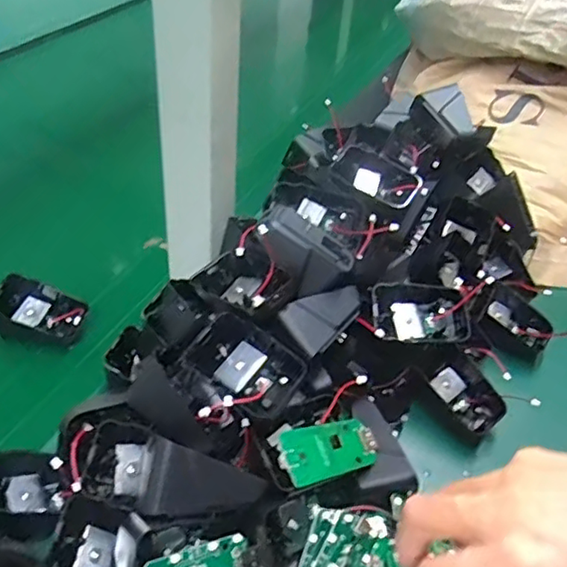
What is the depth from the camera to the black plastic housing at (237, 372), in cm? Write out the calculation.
Edges: (198, 333), (291, 399)
Actual size across the line of sight ≈ 6.9 cm
Size in the image = √((291 - 198)² + (399 - 333)²) = 114 px
Focal length ≈ 590 px
Depth = focal length · actual size / size in the image = 590 · 6.9 / 114 = 35.7 cm
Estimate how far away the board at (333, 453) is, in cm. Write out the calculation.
Edges: (279, 465), (372, 434)
Actual size across the line of sight ≈ 5.8 cm
Size in the image = √((372 - 279)² + (465 - 434)²) = 98 px
Depth = focal length · actual size / size in the image = 590 · 5.8 / 98 = 34.9 cm
